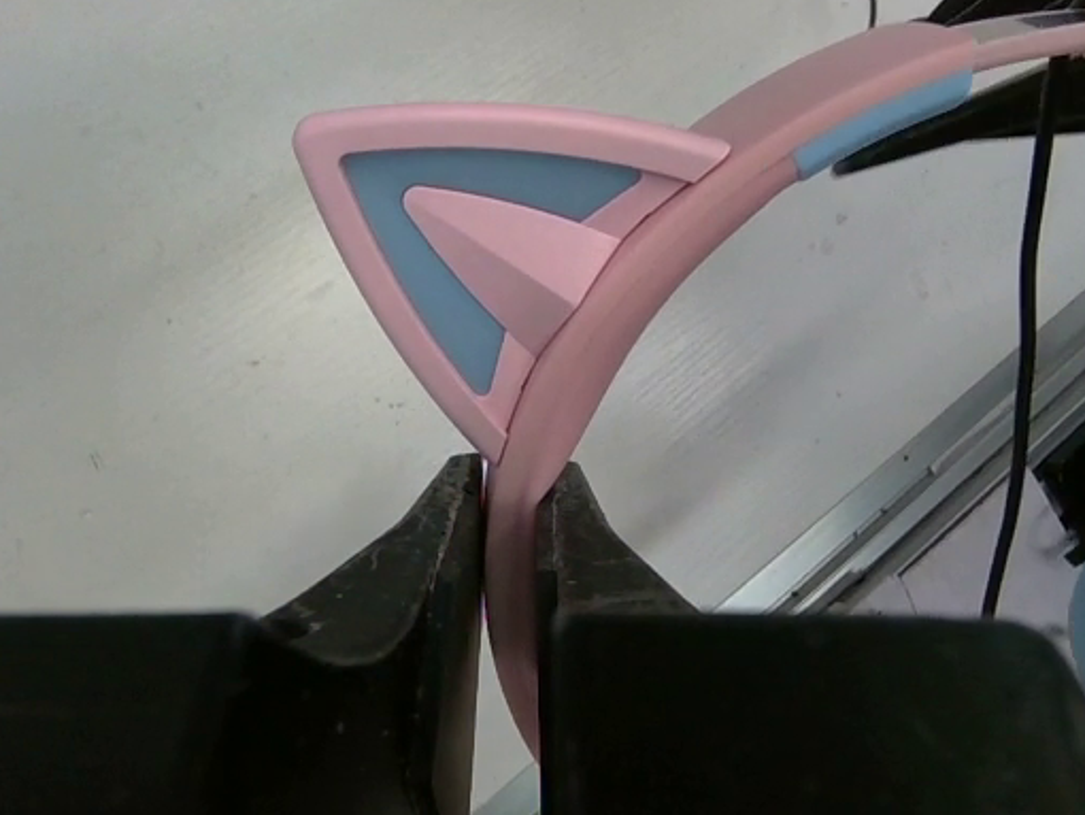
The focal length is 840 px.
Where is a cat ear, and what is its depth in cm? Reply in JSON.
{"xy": [475, 218], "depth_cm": 10.7}
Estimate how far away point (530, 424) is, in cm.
11.9
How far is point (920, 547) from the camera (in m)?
0.398
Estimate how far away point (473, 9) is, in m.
0.344
